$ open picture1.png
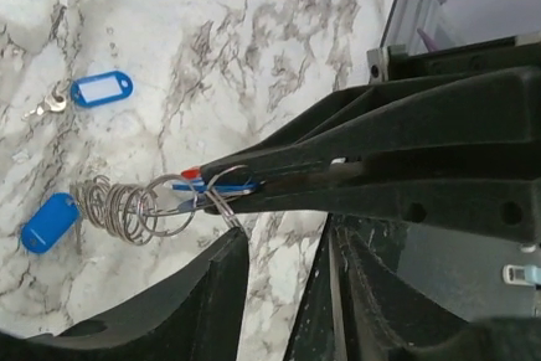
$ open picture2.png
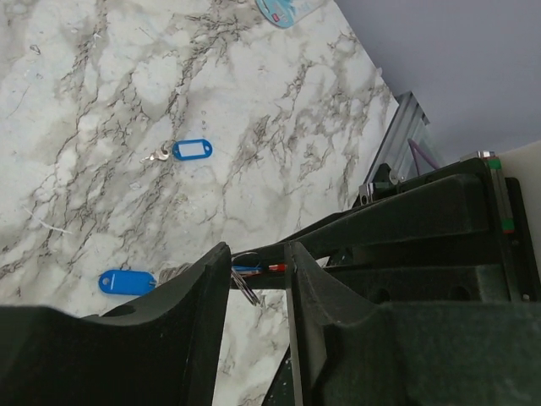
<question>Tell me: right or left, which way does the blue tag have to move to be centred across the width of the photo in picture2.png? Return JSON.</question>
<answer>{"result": "right"}</answer>
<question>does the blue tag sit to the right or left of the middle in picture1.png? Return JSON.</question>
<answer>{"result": "left"}</answer>
